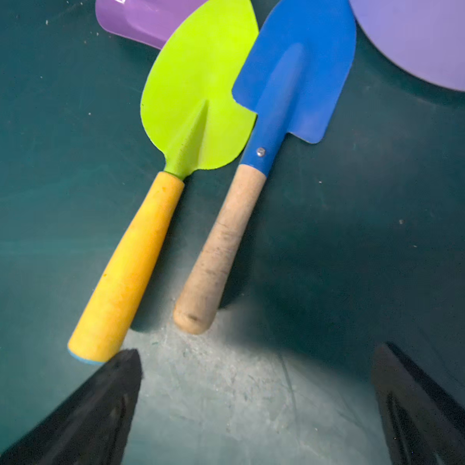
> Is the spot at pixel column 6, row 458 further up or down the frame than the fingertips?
down
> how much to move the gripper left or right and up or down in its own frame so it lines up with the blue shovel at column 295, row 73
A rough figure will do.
3 cm right and 9 cm up
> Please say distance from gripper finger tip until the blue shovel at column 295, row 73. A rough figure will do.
15 cm
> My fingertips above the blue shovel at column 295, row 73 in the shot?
no
